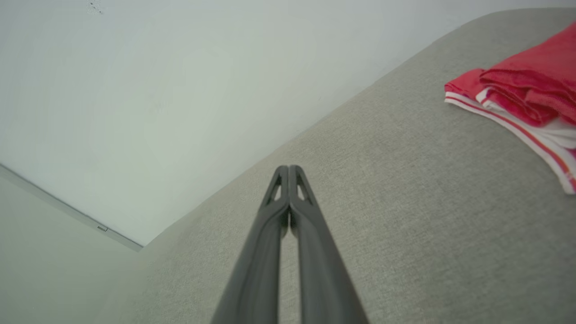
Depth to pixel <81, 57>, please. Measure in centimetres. 58.2cm.
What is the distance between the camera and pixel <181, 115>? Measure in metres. 0.662m.
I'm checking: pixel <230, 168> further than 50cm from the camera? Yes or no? Yes.
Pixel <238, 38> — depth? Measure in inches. 21.6in.
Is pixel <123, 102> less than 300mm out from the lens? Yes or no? No.
